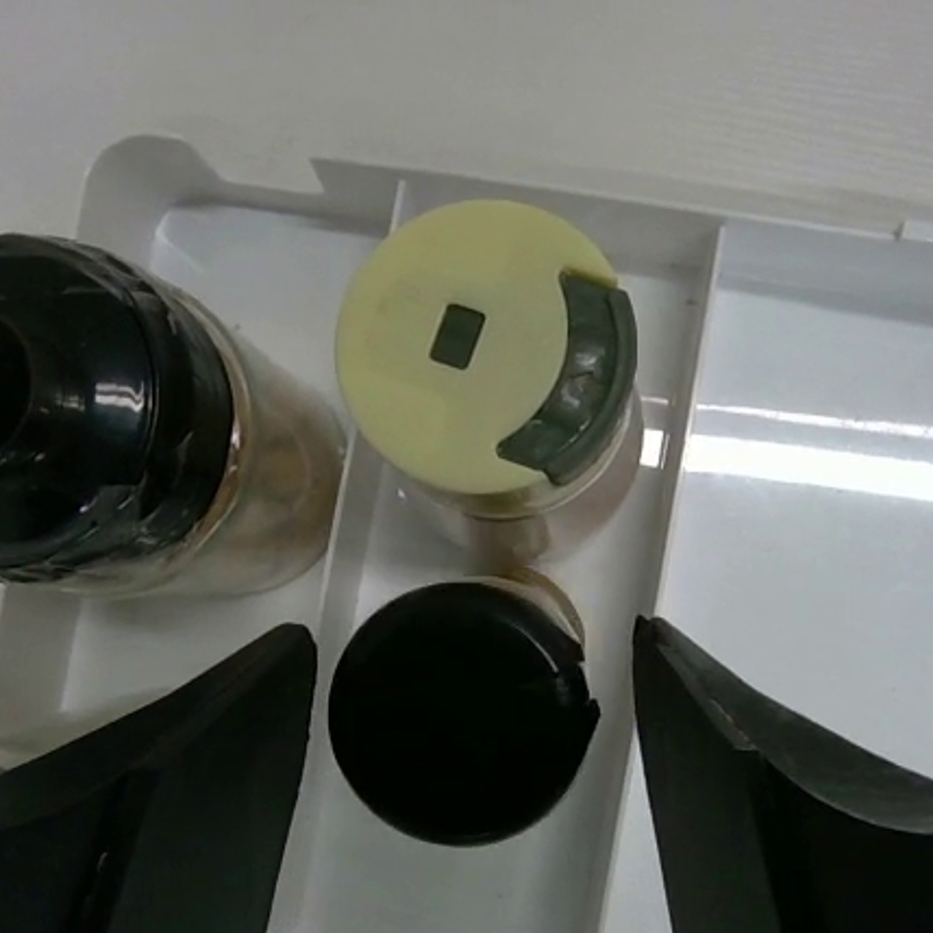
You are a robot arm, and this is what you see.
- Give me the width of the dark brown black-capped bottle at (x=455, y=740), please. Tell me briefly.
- roughly 38 millimeters
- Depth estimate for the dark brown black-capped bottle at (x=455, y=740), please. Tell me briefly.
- That's 124 millimeters.
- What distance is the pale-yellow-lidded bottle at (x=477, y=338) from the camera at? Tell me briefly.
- Roughly 129 millimeters.
